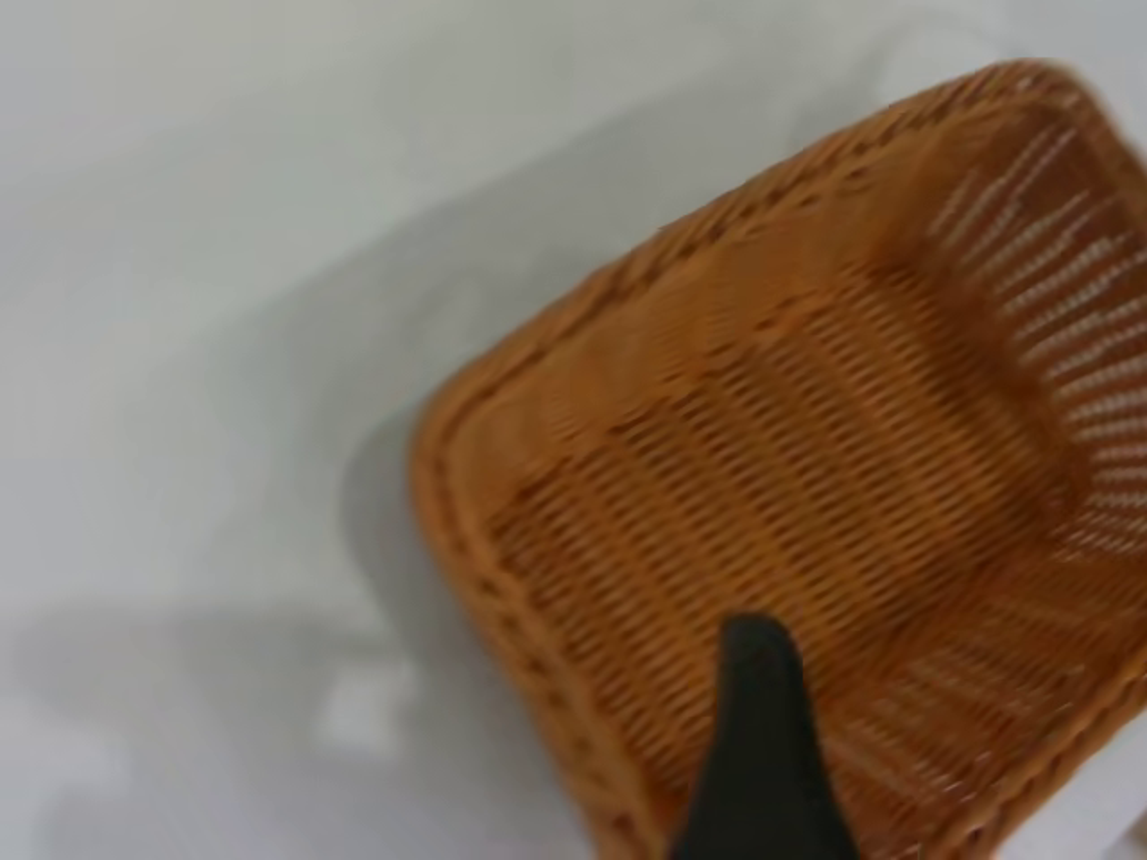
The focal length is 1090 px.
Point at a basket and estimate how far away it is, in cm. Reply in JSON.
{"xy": [807, 486], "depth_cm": 41.7}
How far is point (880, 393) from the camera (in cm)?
43.4
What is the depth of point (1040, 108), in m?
0.387
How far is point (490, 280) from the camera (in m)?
0.411
